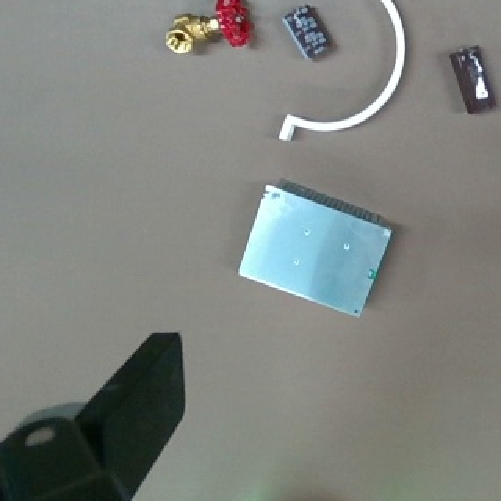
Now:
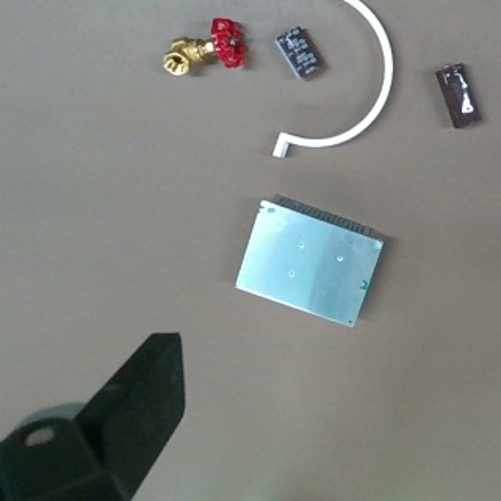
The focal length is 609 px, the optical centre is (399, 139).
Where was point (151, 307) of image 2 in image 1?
[150, 293]
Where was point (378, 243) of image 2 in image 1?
[386, 231]
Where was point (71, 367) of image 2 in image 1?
[68, 352]
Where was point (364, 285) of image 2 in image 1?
[371, 274]
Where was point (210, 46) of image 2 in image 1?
[215, 23]
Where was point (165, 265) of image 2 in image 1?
[165, 250]
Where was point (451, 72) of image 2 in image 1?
[466, 55]
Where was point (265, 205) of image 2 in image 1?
[270, 190]
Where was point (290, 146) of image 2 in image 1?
[296, 129]
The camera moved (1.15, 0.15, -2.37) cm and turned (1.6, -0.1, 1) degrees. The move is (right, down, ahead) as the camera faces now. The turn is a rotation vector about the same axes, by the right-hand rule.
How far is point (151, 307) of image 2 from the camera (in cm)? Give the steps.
In image 1: (150, 293)
Lens distortion: small
Without the rotation = (150, 293) rotated by (-1.6, 0.1, -1) degrees = (152, 315)
Disparity in y = 315 − 307 = 8 px, too small to triangulate
Estimated depth ≈ 66.7 cm
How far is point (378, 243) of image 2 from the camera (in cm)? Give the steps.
In image 1: (386, 231)
Lens distortion: small
Without the rotation = (386, 231) rotated by (-1.6, 0.1, -1) degrees = (389, 249)
Disparity in x = 389 − 378 = 11 px
Pixels from centre = 389 − 399 = -10 px
Depth = (focal length × move right − pixels from centre × move ahead) / disparity = (609 × 1.15 − (-10) × (-2.37)) / 11 = (700.35 − 23.7) / 11 = 676.65 / 11 = 61.5 cm
